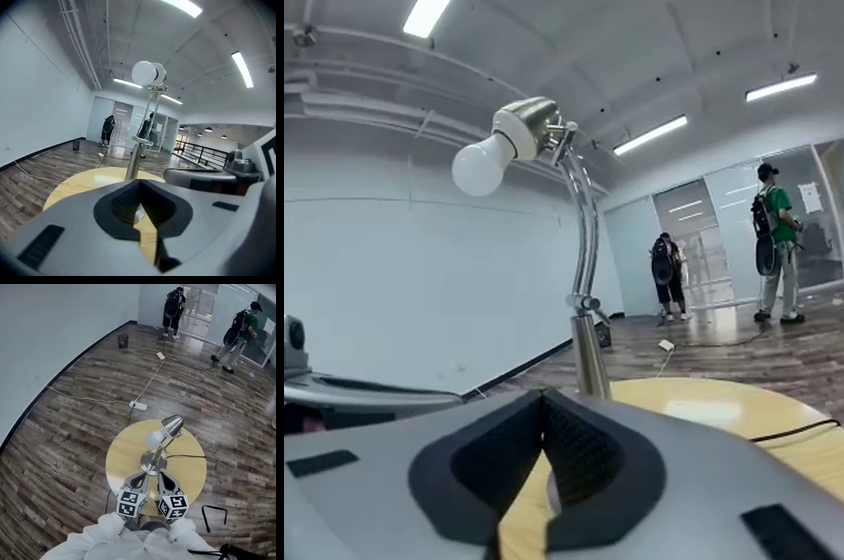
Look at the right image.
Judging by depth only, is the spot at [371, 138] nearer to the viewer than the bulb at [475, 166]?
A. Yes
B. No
B
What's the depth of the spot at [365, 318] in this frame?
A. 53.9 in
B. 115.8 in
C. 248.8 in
A
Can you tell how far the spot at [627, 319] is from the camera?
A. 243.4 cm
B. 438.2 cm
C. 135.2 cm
B
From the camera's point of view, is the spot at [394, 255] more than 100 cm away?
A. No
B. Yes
B
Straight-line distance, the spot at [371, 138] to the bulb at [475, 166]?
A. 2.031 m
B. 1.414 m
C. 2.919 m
C
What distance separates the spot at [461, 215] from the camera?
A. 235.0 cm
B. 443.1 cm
A
